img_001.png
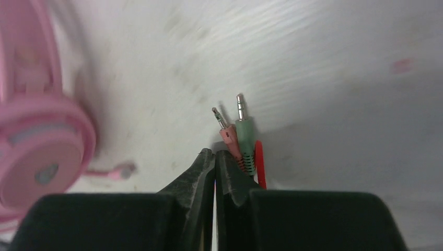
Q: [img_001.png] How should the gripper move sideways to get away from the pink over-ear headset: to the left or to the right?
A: Right
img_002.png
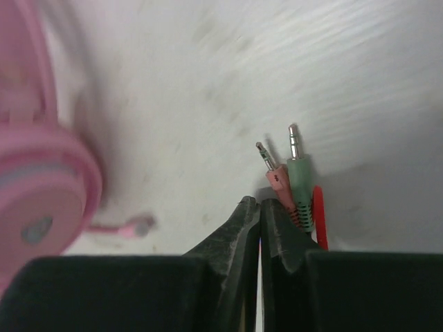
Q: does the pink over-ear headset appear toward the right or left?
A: Left
